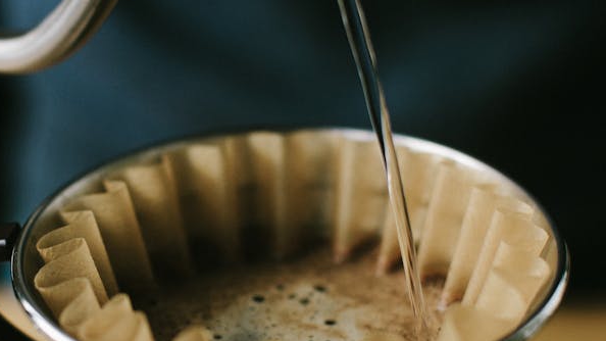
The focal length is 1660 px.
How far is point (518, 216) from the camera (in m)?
0.347
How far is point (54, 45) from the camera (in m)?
0.376
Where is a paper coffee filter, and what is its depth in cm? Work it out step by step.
Position in the image: (280, 227)
Edge pixels: (41, 249), (551, 245)
Size in the image = √((551 - 41)² + (249 - 245)²) = 510 px
Real size ≈ 11.5 cm
Depth = focal length · real size / size in the image = 1660 · 11.5 / 510 = 37.4 cm
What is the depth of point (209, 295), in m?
0.386
